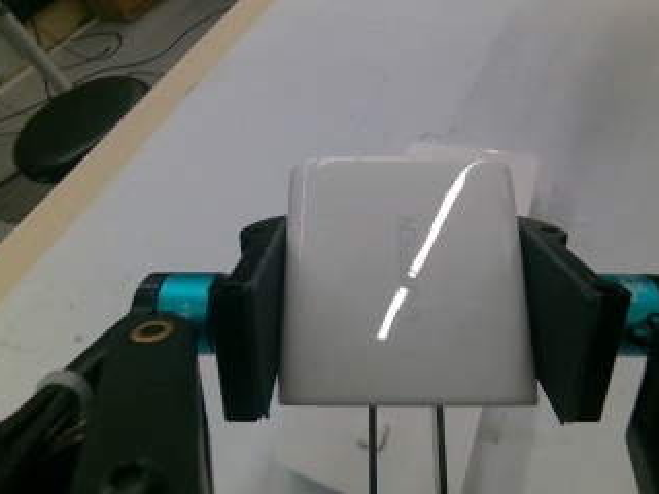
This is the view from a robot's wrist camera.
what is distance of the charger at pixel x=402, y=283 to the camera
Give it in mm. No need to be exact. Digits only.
91
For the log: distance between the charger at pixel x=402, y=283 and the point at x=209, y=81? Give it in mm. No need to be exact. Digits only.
440
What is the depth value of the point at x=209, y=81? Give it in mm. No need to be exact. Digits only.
469
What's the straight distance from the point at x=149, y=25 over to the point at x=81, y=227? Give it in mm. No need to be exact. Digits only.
2124
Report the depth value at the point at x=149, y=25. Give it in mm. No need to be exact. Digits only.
2134
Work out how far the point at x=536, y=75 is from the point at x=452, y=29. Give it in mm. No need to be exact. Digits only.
108
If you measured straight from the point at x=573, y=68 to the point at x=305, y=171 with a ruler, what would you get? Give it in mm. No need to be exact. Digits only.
346
